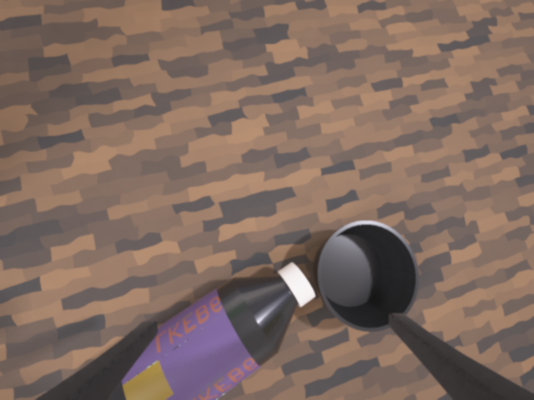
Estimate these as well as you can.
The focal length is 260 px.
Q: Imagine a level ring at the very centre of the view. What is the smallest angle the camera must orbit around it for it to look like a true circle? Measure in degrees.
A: 12°.
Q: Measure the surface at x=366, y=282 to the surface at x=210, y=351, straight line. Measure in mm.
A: 147 mm.
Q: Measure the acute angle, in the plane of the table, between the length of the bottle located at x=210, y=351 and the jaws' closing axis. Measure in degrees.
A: 31°.
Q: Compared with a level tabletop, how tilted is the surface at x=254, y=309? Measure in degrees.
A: 35°.
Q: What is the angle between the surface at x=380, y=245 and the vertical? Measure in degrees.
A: 16°.
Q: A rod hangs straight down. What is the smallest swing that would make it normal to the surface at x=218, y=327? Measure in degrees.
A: 26°.
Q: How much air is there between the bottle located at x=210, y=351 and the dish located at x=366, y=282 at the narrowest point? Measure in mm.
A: 5 mm.
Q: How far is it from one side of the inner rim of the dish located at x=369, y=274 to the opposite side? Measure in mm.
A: 77 mm.
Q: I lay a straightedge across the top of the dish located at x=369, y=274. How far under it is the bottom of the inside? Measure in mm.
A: 34 mm.
